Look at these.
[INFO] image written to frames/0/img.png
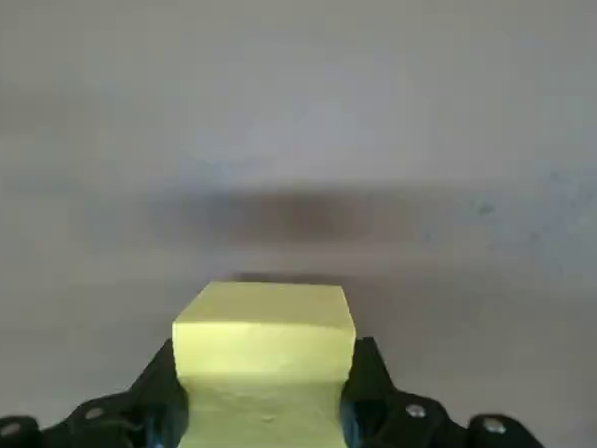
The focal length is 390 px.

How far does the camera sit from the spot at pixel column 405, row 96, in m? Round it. 0.21 metres
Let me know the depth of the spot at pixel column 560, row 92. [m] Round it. 0.21 metres
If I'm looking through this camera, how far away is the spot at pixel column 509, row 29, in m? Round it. 0.20 metres
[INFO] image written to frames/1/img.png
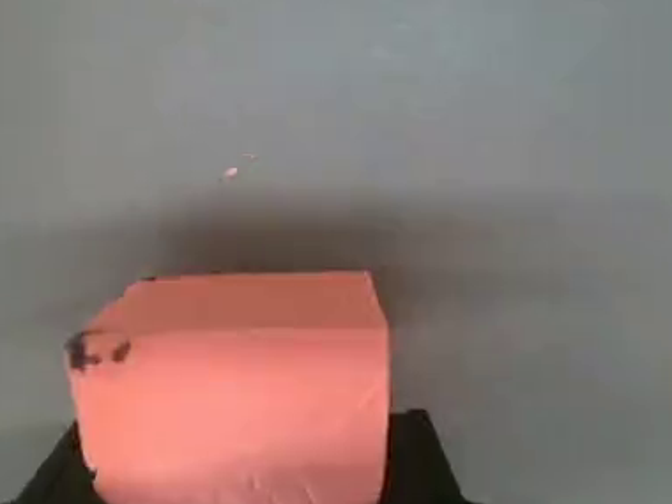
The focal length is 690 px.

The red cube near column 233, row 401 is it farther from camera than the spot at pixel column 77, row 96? No
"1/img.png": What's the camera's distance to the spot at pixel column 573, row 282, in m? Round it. 0.19 metres
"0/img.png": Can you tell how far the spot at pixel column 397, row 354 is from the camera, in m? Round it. 0.22 metres
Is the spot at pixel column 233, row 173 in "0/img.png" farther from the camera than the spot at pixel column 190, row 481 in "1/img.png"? Yes
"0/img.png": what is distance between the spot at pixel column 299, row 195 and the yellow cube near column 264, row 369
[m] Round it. 0.11 metres
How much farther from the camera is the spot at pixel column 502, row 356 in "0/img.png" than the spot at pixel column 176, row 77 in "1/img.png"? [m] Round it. 0.04 metres
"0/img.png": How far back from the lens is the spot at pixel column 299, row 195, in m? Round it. 0.21 metres
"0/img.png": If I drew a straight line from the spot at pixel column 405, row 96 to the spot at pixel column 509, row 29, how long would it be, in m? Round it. 0.06 metres
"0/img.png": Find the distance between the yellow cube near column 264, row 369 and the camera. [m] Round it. 0.12 metres
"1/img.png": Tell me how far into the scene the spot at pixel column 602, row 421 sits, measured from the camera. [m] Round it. 0.19 metres
